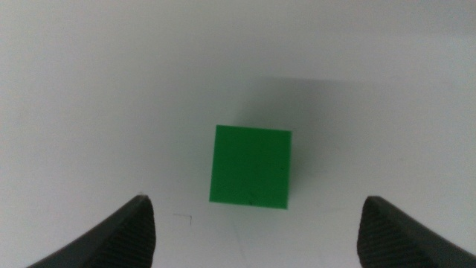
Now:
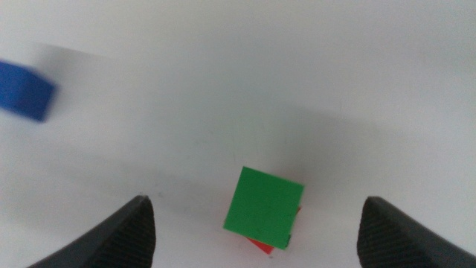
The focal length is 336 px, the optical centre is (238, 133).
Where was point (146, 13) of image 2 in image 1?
out of view
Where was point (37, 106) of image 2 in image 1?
out of view
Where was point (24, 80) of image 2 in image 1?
out of view
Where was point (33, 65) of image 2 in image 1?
out of view
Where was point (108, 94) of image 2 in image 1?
out of view
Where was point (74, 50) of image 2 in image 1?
out of view
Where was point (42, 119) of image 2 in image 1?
out of view
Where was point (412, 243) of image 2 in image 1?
on the gripper
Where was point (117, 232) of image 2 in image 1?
on the gripper
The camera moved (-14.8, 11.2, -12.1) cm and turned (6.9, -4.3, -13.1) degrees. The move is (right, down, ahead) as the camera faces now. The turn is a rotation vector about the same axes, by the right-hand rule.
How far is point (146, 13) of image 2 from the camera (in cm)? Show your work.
Same point in image 1: out of view, so can't triangulate
Estimated depth ≈ 42.0 cm
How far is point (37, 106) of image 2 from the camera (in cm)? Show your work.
Same point in image 1: out of view, so can't triangulate
Estimated depth ≈ 37.7 cm
